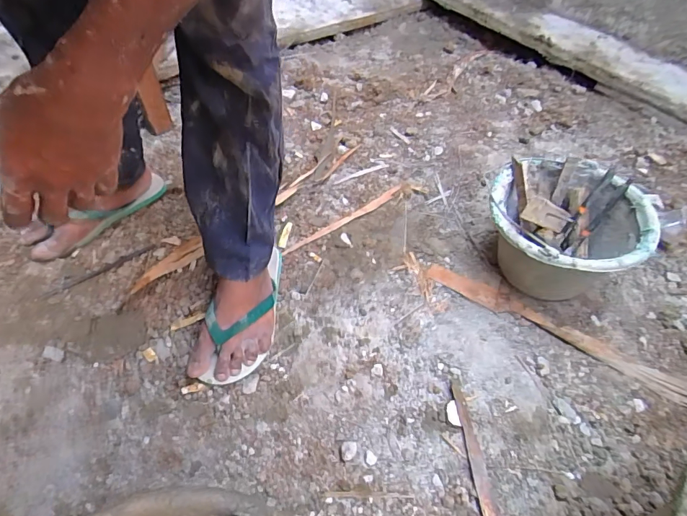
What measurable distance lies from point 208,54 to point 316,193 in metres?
0.513

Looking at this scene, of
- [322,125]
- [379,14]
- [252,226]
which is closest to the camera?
[252,226]

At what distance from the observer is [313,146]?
40.45 inches

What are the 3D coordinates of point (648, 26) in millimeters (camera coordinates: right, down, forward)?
(1033, -785, 1403)

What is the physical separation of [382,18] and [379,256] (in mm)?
1133

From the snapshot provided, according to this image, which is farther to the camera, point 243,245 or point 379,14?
point 379,14

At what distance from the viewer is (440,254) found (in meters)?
0.849

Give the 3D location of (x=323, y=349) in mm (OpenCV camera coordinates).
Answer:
(-33, 149, 682)

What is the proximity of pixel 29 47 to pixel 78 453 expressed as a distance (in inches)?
21.06

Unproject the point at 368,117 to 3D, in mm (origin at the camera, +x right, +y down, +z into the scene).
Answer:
(69, -385, 1142)

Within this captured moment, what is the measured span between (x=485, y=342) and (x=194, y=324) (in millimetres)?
495

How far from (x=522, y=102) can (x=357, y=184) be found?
71.0cm

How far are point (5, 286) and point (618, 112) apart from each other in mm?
1587

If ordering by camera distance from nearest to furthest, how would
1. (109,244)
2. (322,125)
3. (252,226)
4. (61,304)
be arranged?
(252,226), (61,304), (109,244), (322,125)

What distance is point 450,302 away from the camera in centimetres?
77.6

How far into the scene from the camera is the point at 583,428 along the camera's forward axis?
0.655 metres

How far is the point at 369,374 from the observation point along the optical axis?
66.2 cm

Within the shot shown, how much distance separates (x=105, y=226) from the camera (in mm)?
784

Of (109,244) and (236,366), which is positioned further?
(109,244)

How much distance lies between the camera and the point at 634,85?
4.225 feet

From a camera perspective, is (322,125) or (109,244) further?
(322,125)

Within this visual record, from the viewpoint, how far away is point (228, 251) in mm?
625

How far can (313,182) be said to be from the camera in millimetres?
938
